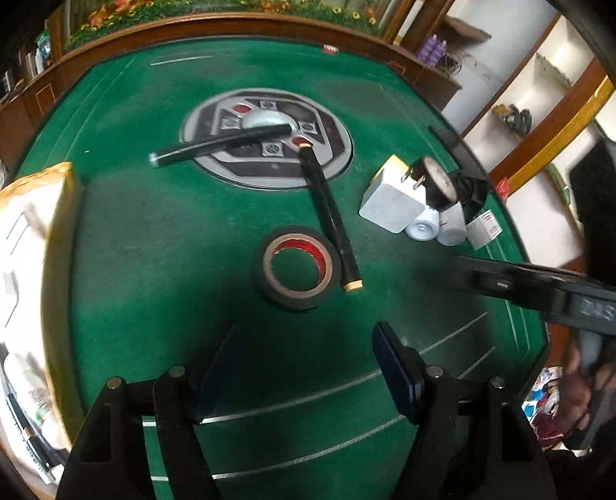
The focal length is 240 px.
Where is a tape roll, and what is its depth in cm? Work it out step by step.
Location: (302, 238)
Edge pixels: (263, 239), (327, 295)
Apparent size = sqrt((327 - 263)**2 + (295 - 239)**2) = 85 px
Physical size ~ 5.7 cm
Depth = focal length * physical size / apparent size = 240 * 5.7 / 85 = 16.1 cm
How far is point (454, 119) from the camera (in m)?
1.18
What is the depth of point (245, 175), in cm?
19.2
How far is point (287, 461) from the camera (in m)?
0.11
